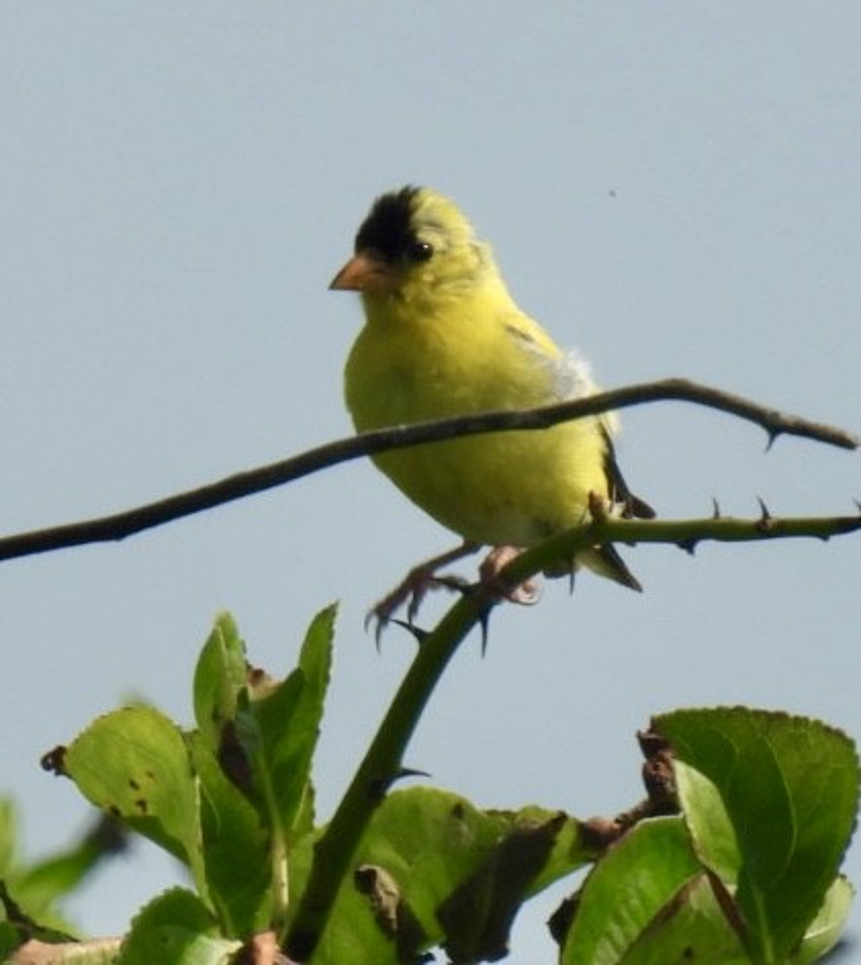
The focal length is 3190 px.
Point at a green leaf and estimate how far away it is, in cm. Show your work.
Position in the image: (289, 732)
Edges: (273, 826), (324, 610)
Apparent size = √((324 − 273)² + (826 − 610)²) = 222 px
True size ≈ 4.1 cm
Distance from the camera = focal length × true size ÷ apparent size = 3190 × 4.1 ÷ 222 = 58.9 cm
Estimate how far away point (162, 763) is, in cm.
58.0
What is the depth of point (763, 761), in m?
0.56
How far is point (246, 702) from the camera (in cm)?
58.7
